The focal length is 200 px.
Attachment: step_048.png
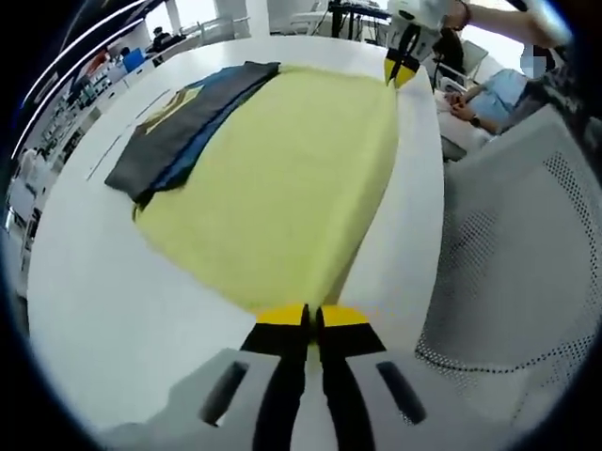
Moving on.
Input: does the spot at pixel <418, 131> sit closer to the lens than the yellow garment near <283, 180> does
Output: No
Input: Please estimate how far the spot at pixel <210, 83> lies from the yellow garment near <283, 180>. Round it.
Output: 30 cm
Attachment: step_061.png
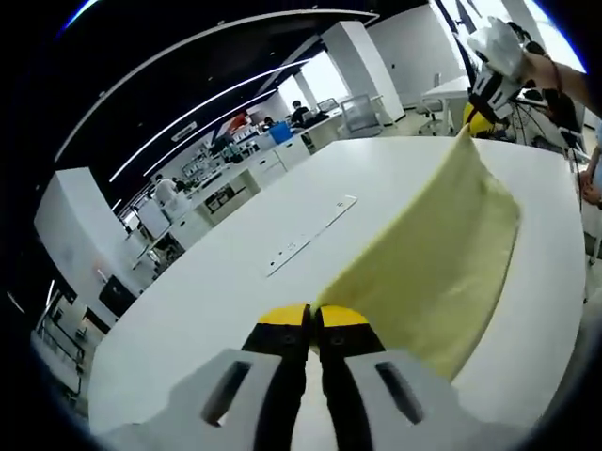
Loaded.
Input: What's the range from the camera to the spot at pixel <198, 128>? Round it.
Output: 525 cm
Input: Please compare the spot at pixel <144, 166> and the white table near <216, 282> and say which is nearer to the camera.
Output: The white table near <216, 282>
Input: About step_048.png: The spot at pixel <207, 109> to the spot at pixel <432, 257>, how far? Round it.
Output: 32 cm
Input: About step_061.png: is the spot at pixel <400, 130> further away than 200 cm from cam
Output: Yes
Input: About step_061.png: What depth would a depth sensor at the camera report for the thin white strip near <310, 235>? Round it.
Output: 48 cm
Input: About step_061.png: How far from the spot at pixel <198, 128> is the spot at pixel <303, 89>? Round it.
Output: 373 cm
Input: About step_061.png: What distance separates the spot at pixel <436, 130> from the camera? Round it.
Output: 237 cm
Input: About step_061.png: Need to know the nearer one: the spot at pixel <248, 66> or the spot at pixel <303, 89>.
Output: The spot at pixel <248, 66>
